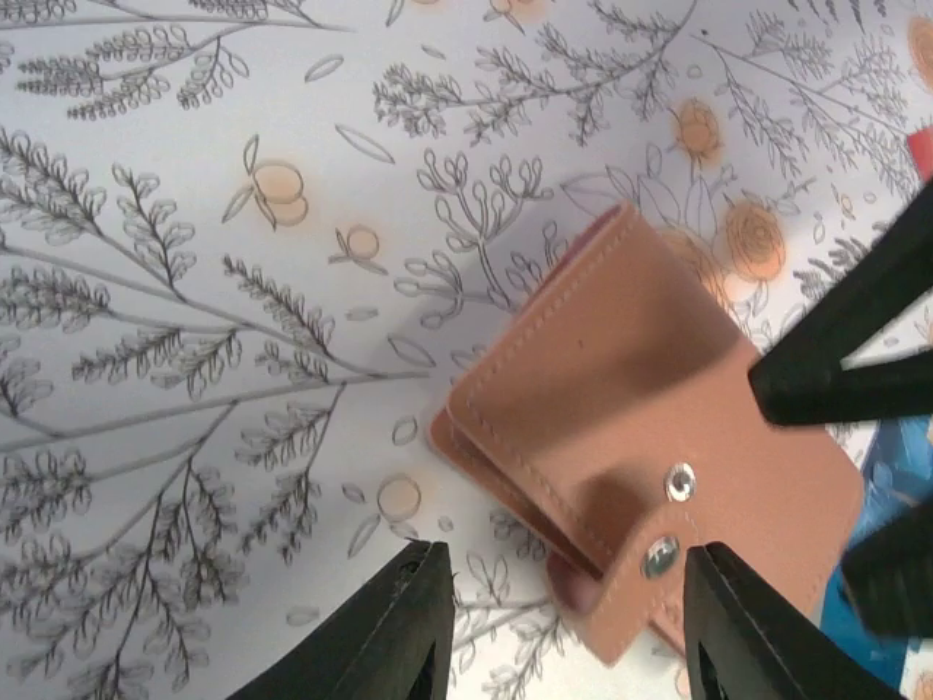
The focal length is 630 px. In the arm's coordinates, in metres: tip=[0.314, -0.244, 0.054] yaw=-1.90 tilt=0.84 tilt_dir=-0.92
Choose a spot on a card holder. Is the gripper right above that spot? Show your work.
Card holder: pixel (601, 423)
Going straight down, the gripper lands at: (455, 554)
Gap right in the image ≈ 0.024 m
Gap up in the image ≈ 0.027 m
Image right, in the arm's axes = (cos(yaw), sin(yaw)) = (cos(-1.90), sin(-1.90)) = (-0.323, -0.946)
Image up, in the arm's axes = (-sin(yaw), cos(yaw)) = (0.946, -0.323)
Move = gap right × image right + gap up × image up = 0.024 × (-0.323, -0.946) + 0.027 × (0.946, -0.323) = (0.018, -0.031) m
Goal = tip + move = (0.314, -0.244) + (0.018, -0.031) = (0.332, -0.275) m
Length of the move = √(0.018² + (-0.031)²) = 0.036 m
Lined up (within 0.02 m)? 0.036 ≥ 0.02, so no
